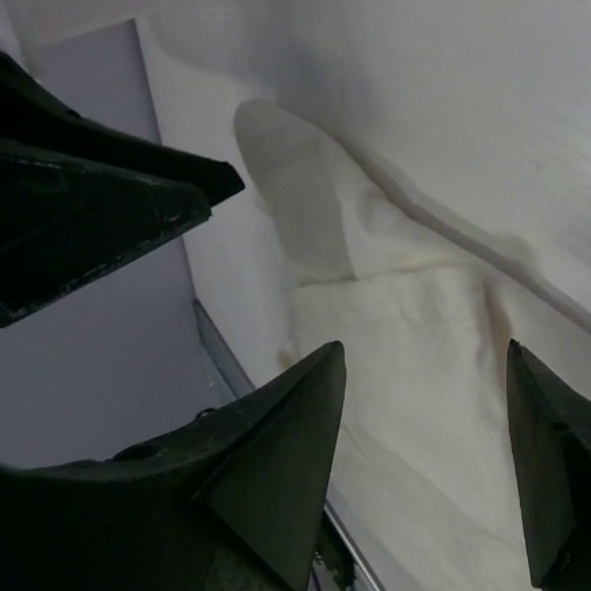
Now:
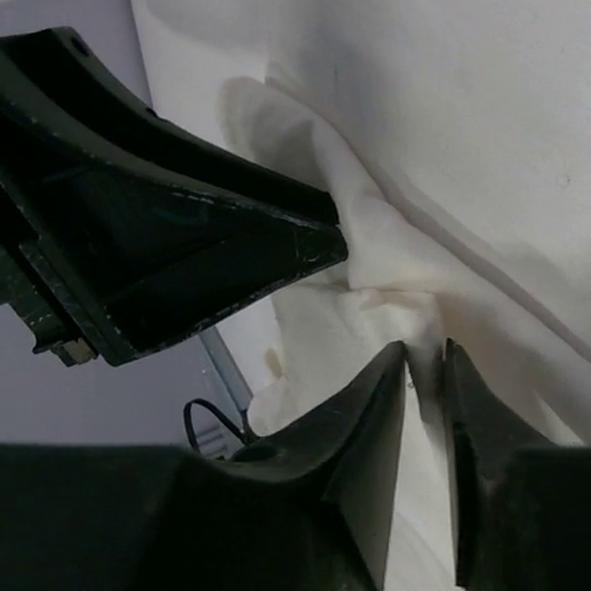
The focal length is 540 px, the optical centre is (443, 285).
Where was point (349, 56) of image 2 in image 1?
[353, 78]
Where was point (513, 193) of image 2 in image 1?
[498, 184]
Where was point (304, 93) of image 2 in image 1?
[312, 112]
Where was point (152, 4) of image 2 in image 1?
[160, 38]
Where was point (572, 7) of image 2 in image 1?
[535, 33]
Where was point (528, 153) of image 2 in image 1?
[508, 151]
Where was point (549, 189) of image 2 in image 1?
[526, 178]
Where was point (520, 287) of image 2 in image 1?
[508, 264]
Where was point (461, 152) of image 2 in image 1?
[453, 154]
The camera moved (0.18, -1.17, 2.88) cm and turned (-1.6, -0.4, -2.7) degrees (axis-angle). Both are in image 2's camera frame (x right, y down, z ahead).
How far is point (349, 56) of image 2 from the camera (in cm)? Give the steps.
Same point in image 1: (353, 78)
Lens distortion: small
With the camera's turn undone = (353, 78) rotated by (1.6, 0.4, 2.7) degrees = (366, 57)
Parallax in x = 366 - 349 = 17 px
Pixels from centre = 366 - 443 = -77 px
Depth = (focal length * move right - pixels from centre * move ahead) / parallax = (540 * 0.18 - (-77) * 2.88) / 17 = (97.2 - (-221.76)) / 17 = 318.96 / 17 = 18.8 cm
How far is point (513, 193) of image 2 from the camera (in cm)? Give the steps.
Same point in image 1: (498, 184)
Lens distortion: small
With the camera's turn undone = (498, 184) rotated by (1.6, 0.4, 2.7) degrees = (507, 171)
Parallax in y = 171 - 193 = -22 px
Pixels from centre = 171 - 285 = -114 px
Depth = (focal length * move down - pixels from centre * move ahead) / parallax = (540 * (-1.17) - (-114) * 2.88) / (-22) = (-631.8 - (-328.32)) / (-22) = -303.48 / (-22) = 13.8 cm
